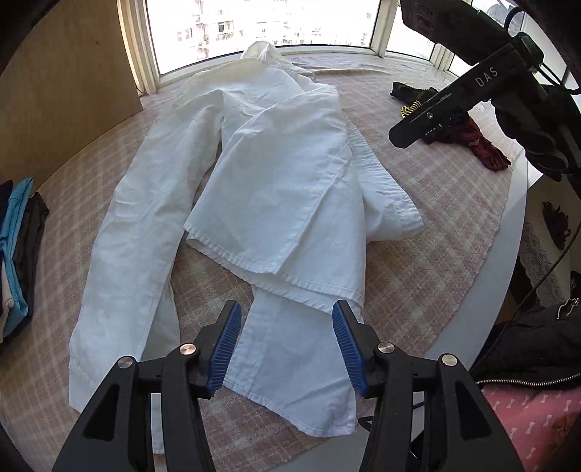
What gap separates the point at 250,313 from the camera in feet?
0.588

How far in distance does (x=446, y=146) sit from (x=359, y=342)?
1.529 feet

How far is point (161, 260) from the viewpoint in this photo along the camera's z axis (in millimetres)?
194

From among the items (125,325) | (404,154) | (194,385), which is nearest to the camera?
(194,385)

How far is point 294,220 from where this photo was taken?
18.7 centimetres

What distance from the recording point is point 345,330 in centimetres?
9.0

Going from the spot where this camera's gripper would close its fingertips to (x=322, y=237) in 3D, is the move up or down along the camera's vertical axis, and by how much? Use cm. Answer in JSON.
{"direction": "up", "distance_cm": 4.1}

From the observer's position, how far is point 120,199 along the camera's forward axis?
22.8 centimetres

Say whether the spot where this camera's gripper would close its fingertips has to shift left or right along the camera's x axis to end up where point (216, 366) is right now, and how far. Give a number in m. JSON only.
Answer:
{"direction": "left", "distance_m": 0.026}

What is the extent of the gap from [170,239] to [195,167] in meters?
0.106

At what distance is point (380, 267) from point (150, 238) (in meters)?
0.240

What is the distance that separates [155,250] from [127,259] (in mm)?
38

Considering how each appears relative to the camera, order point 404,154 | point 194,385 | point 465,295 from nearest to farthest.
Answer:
point 194,385 → point 465,295 → point 404,154

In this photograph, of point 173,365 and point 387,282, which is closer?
point 173,365

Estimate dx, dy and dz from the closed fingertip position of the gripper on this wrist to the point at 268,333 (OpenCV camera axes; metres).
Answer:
(-0.015, 0.037, 0.039)

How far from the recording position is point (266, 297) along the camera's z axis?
0.181 meters

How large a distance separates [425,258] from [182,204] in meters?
0.283

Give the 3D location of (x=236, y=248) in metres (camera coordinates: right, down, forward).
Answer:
(-0.046, 0.003, 0.196)

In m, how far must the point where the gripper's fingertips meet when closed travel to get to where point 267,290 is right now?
0.054

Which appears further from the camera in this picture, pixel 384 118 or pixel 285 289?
pixel 384 118

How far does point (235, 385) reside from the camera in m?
0.153

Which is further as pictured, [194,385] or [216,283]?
[216,283]

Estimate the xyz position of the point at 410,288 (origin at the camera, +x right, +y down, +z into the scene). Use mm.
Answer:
(127, 45, 202)

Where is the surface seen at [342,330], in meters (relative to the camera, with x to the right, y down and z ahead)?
(0.025, 0.039, 0.095)

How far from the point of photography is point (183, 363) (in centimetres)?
6.4

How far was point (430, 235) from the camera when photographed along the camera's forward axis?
0.233 m

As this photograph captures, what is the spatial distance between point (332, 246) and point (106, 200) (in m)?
0.305
